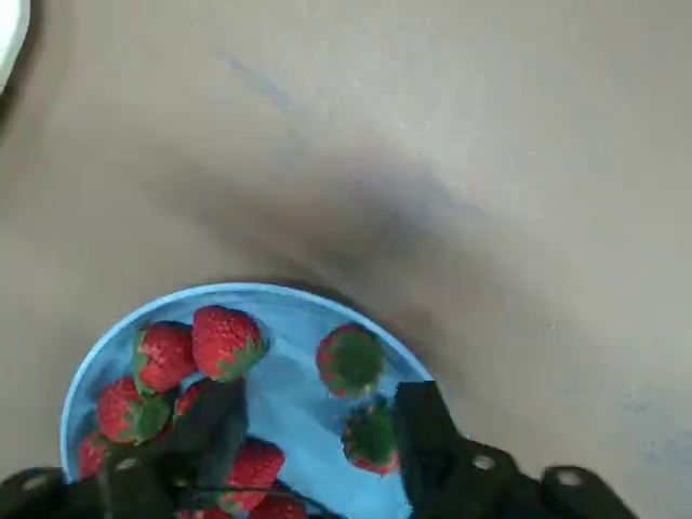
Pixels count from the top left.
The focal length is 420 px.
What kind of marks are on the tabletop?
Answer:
Faint bluish smudges
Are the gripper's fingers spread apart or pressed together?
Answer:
The gripper's fingers are spread apart.
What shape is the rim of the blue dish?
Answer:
The rim of the dish is round.
How far is the spot at pixel (x=591, y=274) from where the picture was taken? [cm]
Answer:
19.6 centimetres
How much more depth does the blue plate at (x=297, y=406) have than the strawberries at (x=225, y=342)? [cm]
Answer:
3.2 centimetres
